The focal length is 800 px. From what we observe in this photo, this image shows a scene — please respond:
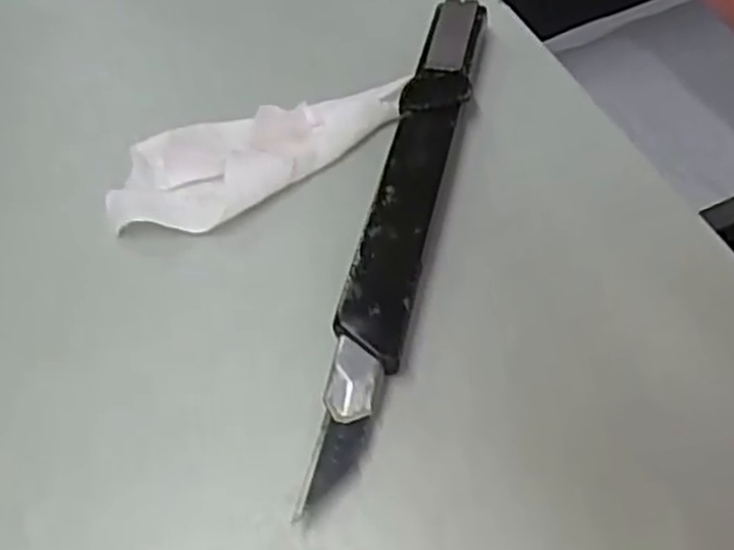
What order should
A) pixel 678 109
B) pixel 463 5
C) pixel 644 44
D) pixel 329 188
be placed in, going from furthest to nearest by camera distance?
1. pixel 644 44
2. pixel 678 109
3. pixel 463 5
4. pixel 329 188

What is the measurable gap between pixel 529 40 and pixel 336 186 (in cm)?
7.9

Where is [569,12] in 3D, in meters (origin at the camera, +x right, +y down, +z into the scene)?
(0.221, -0.286, 0.860)

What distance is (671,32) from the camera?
0.886 metres

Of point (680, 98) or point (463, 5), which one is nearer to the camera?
point (463, 5)

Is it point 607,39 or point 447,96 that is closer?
point 447,96

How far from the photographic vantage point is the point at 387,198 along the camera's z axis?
18.6 centimetres

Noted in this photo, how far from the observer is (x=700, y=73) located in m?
0.841

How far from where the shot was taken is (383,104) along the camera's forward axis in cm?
21.3

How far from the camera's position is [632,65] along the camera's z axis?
0.854 metres

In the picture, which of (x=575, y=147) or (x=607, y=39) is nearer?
(x=575, y=147)

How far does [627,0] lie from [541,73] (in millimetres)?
746

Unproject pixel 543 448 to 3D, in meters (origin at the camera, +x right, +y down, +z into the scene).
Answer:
(0.033, 0.033, 0.149)

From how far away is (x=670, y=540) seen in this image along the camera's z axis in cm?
13.6

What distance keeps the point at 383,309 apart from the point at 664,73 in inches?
30.64

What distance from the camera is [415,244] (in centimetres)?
17.6

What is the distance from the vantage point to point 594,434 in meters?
0.149

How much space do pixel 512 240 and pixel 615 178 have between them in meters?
0.034

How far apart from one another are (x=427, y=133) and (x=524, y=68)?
0.159ft

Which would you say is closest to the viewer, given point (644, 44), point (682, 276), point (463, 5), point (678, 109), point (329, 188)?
point (682, 276)

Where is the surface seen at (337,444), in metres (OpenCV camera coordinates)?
(-0.006, 0.033, 0.154)

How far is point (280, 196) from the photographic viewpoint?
0.202 m

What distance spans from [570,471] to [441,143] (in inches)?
3.43
